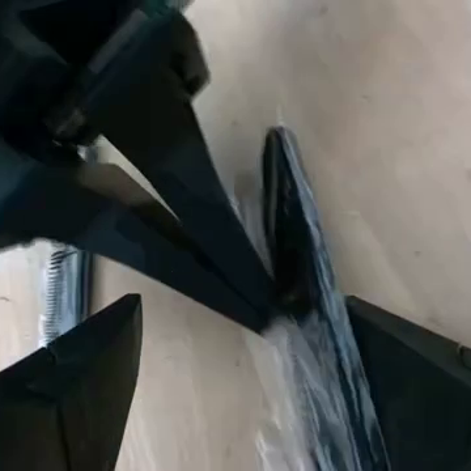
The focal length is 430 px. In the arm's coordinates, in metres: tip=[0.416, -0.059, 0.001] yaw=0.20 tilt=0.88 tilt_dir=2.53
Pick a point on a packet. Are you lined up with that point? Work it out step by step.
Packet: pixel (298, 262)
Where the gripper would land if lowered vertically: (266, 315)
Gap right in the picture ≈ 0.009 m
Gap up in the picture ≈ 0.014 m
Picture right, in the arm's axes = (cos(yaw), sin(yaw)) = (cos(0.20), sin(0.20)) = (0.980, 0.199)
Picture up, in the arm's axes = (-sin(yaw), cos(yaw)) = (-0.199, 0.980)
Move = gap right · picture right + gap up · picture up = 0.009 · (0.980, 0.199) + 0.014 · (-0.199, 0.980) = (0.006, 0.016) m
New position = tip + move = (0.416, -0.059) + (0.006, 0.016) = (0.422, -0.043) m
Length of the move = √(0.006² + 0.016²) = 0.017 m
Lined up (within 0.02 m)? 0.017 < 0.02, so yes
